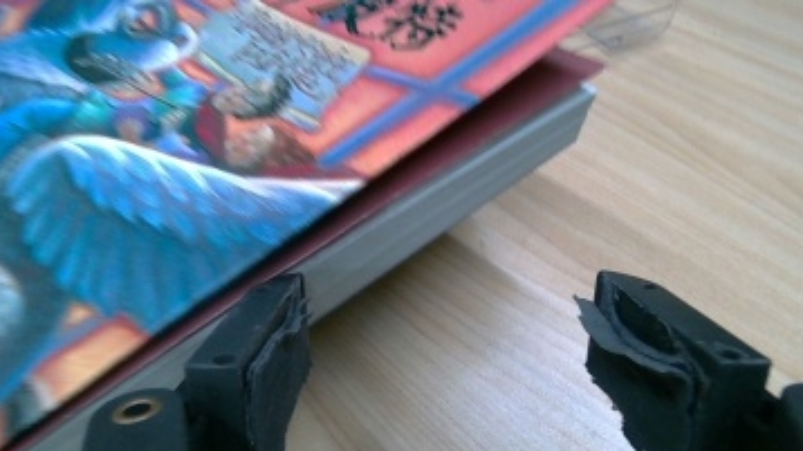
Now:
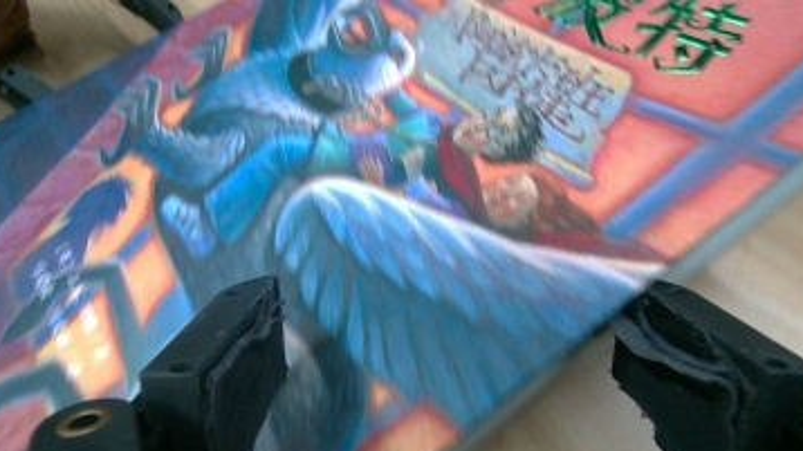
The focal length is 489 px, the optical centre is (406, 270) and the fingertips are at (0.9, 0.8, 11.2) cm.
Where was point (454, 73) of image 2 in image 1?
[228, 54]
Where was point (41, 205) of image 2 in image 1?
out of view
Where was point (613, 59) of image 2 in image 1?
[360, 42]
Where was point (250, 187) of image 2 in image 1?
out of view
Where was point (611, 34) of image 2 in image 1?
[363, 26]
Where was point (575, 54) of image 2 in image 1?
[331, 40]
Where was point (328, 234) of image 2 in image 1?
[69, 182]
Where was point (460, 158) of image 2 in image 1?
[215, 117]
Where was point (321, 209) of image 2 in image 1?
[68, 161]
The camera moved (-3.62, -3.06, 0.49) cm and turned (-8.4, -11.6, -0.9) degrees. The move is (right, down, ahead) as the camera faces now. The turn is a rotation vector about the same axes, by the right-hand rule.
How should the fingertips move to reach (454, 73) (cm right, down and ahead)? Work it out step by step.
Same point in image 1: (228, 54)
Lens distortion: small
Corrected for the turn = (228, 54) rotated by (8.4, 11.6, 0.9) degrees = (329, -26)
Disparity in x = 329 - 454 = -125 px
Pixels from centre = 329 - 406 = -77 px
Depth = (focal length * move right - pixels from centre * move ahead) / disparity = (489 * (-3.62) - (-77) * 0.49) / (-125) = (-1770.18 - (-37.73)) / (-125) = -1732.45 / (-125) = 13.9 cm
Right of the camera = (x - centre x) * depth / focal length = (454 - 406) * 13.9 / 489 = 1.4 cm
Down from the camera = (y - centre y) * depth / focal length = (73 - 270) * 13.9 / 489 = -5.6 cm
Offset = (right, down, depth) - fingertips = (1.4, -5.6, 13.9) - (0.9, 0.8, 11.2) = (0.5, -6.4, 2.7) cm
Would the fingertips close on that exact spot? no
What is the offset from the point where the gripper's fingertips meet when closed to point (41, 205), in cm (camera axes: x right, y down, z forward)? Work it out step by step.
Same point in image 1: out of view, so can't triangulate
Depth by eye: about 13.7 cm
Right of the camera = (x - centre x) * depth / focal length = (41 - 406) * 13.7 / 489 = -10.2 cm
Down from the camera = (y - centre y) * depth / focal length = (205 - 270) * 13.7 / 489 = -1.8 cm
Offset = (right, down, depth) - fingertips = (-10.2, -1.8, 13.7) - (0.9, 0.8, 11.2) = (-11.1, -2.6, 2.5) cm
Would the fingertips close on that exact spot? no
